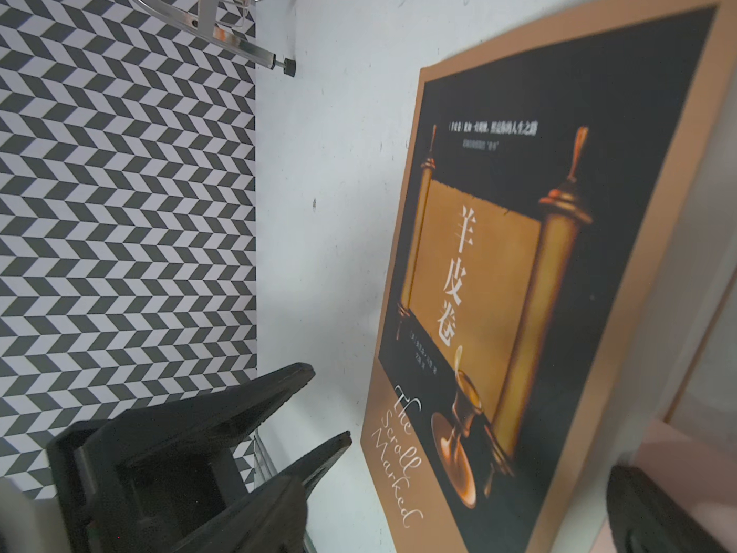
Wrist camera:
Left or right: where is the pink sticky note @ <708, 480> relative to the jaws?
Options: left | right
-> right
